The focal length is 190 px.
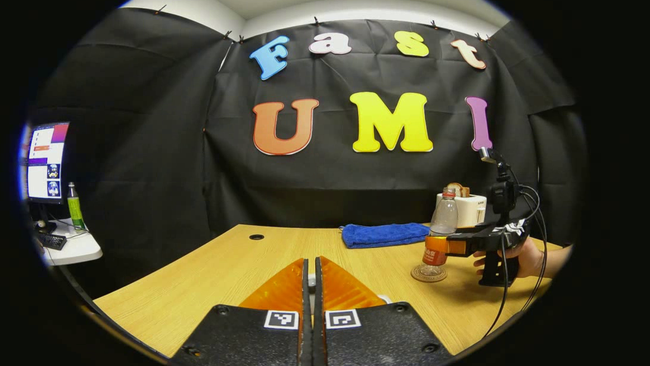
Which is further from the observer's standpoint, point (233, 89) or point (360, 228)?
point (233, 89)

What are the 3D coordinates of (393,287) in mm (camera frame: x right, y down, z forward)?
(140, 235, 309)

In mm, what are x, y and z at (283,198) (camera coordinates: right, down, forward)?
(-168, 74, 763)

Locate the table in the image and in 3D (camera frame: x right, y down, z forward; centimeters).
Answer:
(213, 272), at (-23.9, 22.5, 32.0)

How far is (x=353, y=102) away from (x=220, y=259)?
2.629ft

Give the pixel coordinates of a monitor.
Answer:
(45, 159)

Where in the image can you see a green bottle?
(75, 207)

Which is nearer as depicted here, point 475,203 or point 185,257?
point 185,257

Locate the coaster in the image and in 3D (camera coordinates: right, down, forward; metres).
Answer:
(426, 278), at (0.217, 0.227, 0.312)

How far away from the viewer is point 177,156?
61.6 centimetres

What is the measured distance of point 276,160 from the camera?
77.3 cm

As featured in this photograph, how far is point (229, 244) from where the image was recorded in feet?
1.63

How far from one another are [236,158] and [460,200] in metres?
0.90

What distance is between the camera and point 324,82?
2.554 ft

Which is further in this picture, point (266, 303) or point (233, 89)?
point (233, 89)

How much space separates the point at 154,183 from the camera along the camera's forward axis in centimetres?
50.6

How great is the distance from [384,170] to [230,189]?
682 millimetres

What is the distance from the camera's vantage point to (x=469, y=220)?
1.550ft

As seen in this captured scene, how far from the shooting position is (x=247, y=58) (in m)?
0.81

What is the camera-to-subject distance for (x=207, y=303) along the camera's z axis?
0.21m

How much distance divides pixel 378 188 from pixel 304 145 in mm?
357
